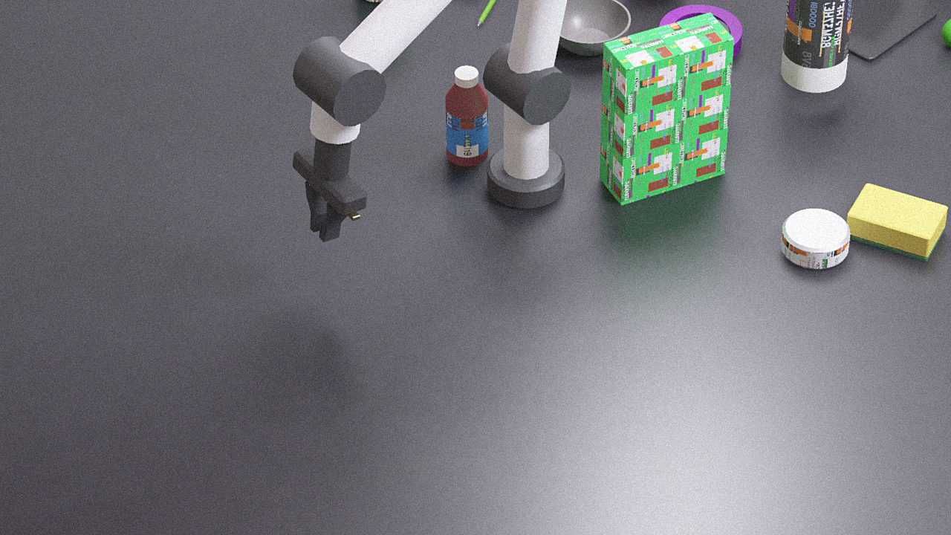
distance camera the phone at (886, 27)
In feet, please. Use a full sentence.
Looking through the camera, the phone at (886, 27) is about 13 feet away.
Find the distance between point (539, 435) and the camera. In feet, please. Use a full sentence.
The camera is separated from point (539, 435) by 11 feet.
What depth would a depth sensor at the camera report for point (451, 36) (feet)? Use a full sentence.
From the lens, point (451, 36) is about 13 feet away.
